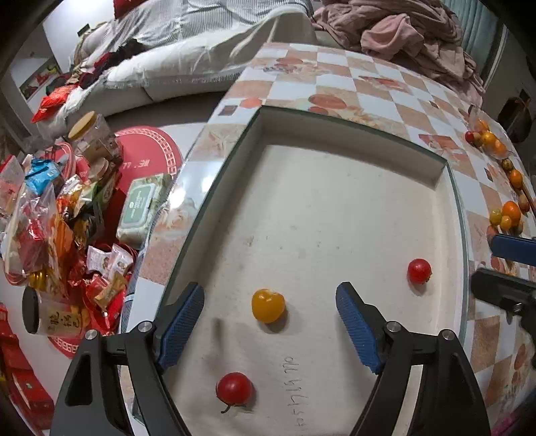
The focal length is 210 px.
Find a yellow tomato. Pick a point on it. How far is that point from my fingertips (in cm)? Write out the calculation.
Where the fingertips would meet: pixel (269, 282), depth ≈ 13.1 cm
Yellow tomato: pixel (268, 305), depth ≈ 11.9 cm
Ahead = object depth - fingertip depth = 11.9 - 13.1 = -1.2 cm
Right of the fingertips ≈ -0.1 cm
Down from the fingertips ≈ 1.2 cm
Distance = √(ahead² + right² + down²) = √((-1.2)² + (-0.1)² + 1.2²) = 1.7 cm
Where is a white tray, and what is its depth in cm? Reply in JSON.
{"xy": [352, 141], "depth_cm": 18.5}
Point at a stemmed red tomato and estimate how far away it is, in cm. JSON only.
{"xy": [233, 389], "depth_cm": 9.6}
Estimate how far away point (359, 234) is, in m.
0.15
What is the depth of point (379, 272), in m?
0.14
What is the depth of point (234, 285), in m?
0.14
